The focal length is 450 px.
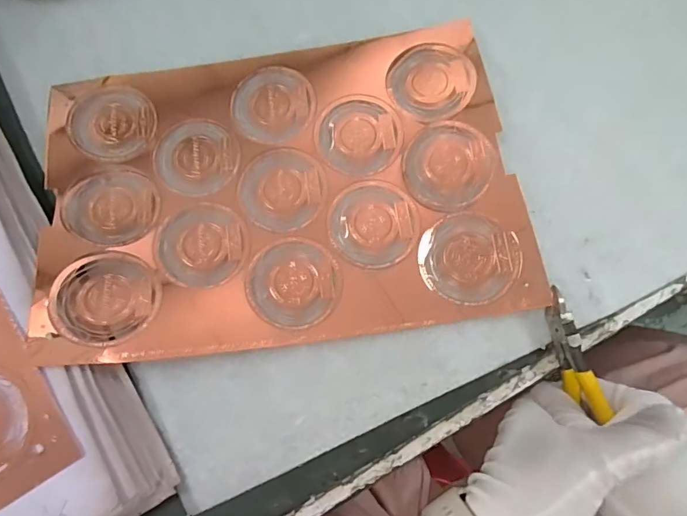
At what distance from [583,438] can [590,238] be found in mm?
130

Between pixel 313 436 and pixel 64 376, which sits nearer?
pixel 64 376

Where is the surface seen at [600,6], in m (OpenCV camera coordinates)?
(0.196, -0.193, 0.365)

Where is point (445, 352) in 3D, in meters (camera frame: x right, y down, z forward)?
(0.062, 0.058, 0.281)

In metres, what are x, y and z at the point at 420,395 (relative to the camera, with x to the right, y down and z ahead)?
(0.046, 0.083, 0.275)

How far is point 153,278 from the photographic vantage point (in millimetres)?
276

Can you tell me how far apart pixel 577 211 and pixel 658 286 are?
0.068 m

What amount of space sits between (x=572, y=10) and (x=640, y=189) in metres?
0.156

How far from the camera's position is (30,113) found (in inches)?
12.50

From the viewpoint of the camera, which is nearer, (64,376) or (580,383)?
(64,376)

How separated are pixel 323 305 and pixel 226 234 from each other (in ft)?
0.261

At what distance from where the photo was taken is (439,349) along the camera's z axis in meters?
0.281

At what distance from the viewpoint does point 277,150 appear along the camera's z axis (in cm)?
31.6

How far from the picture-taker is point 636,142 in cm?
32.3

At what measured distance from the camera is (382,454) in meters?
0.269

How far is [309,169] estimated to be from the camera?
0.311 metres

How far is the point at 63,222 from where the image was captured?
0.279 meters

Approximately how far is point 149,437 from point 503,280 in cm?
23.2

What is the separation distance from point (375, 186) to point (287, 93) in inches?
3.66

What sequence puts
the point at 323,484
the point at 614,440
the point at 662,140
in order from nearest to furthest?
the point at 614,440 → the point at 323,484 → the point at 662,140

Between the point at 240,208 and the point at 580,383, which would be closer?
the point at 580,383

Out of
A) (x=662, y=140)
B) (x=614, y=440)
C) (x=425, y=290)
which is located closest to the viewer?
(x=614, y=440)

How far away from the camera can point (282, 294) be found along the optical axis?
28.6cm
